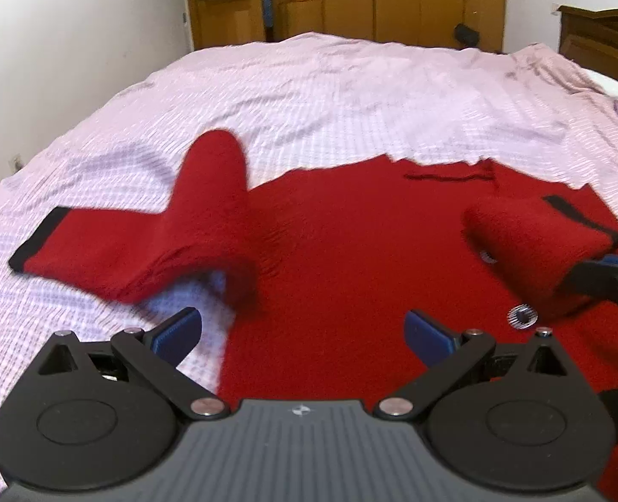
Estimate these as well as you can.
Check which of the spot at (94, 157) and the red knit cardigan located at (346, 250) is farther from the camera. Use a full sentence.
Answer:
Out of the spot at (94, 157) and the red knit cardigan located at (346, 250), the one further from the camera is the spot at (94, 157).
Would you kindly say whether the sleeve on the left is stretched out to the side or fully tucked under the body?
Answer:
Stretched out to the side
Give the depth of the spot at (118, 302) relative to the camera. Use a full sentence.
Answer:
Judging by eye, the spot at (118, 302) is 8.8 in from the camera.
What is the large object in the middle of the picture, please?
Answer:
It is a red garment with long sleeves, such as a cardigan or sweater.
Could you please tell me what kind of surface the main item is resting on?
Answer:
It is resting on what looks like a bed covered with a pale, crinkled sheet.
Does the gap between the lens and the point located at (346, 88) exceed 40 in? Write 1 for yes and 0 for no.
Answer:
0
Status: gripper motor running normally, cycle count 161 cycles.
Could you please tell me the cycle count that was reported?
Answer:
161 cycles
